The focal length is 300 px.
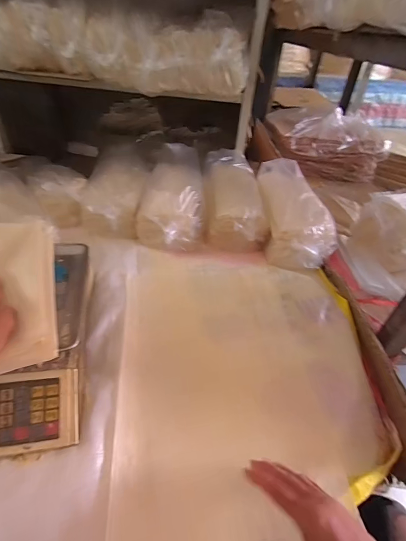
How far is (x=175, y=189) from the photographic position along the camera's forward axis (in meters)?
0.668

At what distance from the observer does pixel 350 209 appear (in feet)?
2.857

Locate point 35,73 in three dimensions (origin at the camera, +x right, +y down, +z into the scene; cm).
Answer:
(-41.5, -48.8, 73.2)

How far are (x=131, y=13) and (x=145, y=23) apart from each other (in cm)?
5.7

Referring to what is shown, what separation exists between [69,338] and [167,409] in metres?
0.179

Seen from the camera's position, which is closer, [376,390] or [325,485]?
[325,485]

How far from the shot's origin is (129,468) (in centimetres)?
38.4

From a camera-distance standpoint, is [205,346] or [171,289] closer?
[205,346]

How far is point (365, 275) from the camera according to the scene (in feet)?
2.154

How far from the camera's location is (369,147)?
3.555ft

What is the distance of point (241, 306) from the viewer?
23.53 inches

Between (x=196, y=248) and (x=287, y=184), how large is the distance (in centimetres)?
27.3

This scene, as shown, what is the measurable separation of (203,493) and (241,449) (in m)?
0.075

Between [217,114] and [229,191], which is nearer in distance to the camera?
[229,191]

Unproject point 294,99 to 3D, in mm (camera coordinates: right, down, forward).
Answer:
(542, -1014, 1754)

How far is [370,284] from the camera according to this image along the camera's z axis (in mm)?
629

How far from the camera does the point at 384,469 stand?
0.425m

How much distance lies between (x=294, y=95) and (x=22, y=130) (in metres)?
1.467

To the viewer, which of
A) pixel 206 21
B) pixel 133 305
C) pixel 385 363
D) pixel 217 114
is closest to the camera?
pixel 385 363

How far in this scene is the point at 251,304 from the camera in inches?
23.59

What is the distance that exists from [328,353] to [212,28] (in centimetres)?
72.2

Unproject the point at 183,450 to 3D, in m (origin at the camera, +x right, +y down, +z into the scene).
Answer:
(-0.028, 0.252, 0.415)

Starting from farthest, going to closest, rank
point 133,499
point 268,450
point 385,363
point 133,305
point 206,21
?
point 206,21
point 133,305
point 385,363
point 268,450
point 133,499
